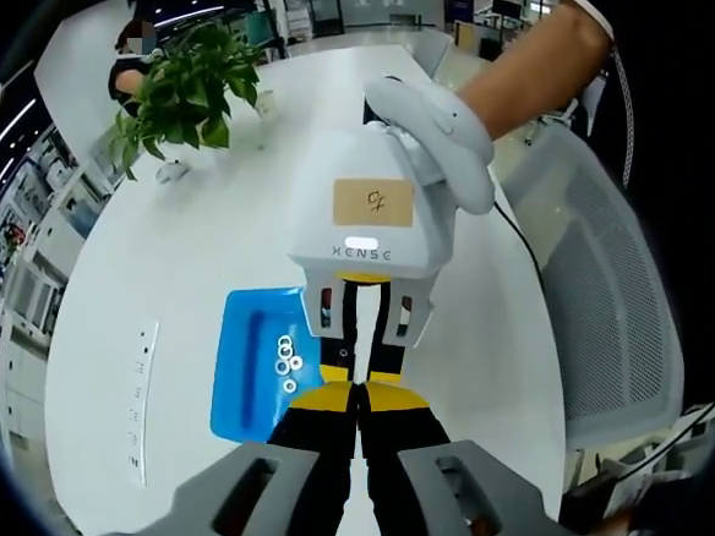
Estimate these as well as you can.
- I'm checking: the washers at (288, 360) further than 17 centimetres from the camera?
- yes
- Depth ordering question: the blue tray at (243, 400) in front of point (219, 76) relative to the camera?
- yes
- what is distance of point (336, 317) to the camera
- 16.4 centimetres
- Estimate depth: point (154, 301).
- 34.2 centimetres
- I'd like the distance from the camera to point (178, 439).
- 22.5 centimetres
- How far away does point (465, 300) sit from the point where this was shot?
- 29.6 centimetres
